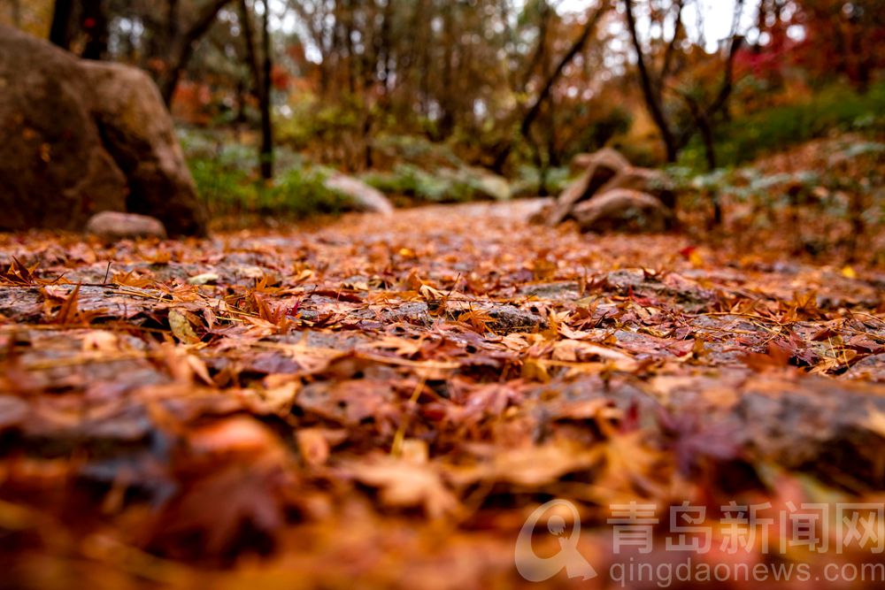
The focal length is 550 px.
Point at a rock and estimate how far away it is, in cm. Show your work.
Pixel: (145, 147)
Endpoints: (103, 62), (188, 233)
Size in pixels = sqrt((188 - 103)^2 + (233 - 62)^2) = 191 px
Actual size ≈ 83.9 cm
Distance from the camera = focal length * actual size / size in pixels = 550 * 83.9 / 191 = 241.6 cm
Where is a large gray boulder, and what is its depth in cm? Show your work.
Pixel: (622, 213)
Endpoints: (572, 212), (671, 214)
Size in pixels = sqrt((671 - 572)^2 + (214 - 212)^2) = 99 px
Actual size ≈ 54.2 cm
Distance from the camera = focal length * actual size / size in pixels = 550 * 54.2 / 99 = 301.1 cm
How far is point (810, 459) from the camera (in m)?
0.73
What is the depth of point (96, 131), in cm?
227.6
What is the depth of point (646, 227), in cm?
300.2
